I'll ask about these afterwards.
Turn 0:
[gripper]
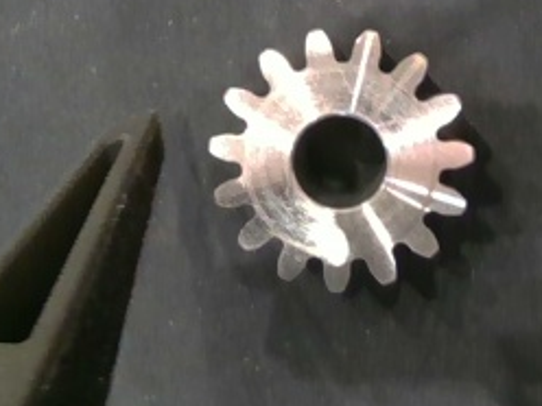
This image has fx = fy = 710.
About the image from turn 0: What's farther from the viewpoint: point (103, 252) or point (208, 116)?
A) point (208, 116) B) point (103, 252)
A
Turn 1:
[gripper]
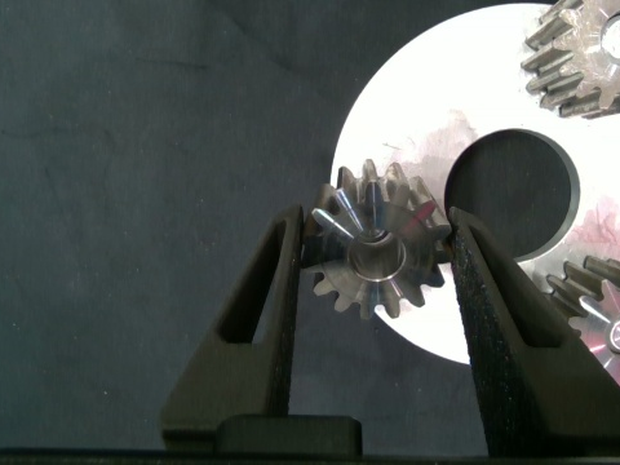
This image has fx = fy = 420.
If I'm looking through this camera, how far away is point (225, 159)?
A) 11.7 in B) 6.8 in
B
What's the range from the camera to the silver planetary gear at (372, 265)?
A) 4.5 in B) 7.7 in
A
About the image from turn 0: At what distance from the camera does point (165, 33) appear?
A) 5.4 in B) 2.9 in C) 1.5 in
A
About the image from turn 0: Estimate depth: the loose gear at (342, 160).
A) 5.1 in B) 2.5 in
A
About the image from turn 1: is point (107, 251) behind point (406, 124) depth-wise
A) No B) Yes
B
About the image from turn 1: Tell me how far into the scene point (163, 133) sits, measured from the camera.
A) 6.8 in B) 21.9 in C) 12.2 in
A
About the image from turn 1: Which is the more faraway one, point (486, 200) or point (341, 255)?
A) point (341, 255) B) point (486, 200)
B
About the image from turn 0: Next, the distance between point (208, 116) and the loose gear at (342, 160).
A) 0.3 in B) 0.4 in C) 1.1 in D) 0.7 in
C
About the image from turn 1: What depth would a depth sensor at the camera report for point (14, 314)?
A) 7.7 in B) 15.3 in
A
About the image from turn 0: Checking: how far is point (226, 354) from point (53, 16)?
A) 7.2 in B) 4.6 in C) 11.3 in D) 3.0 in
D
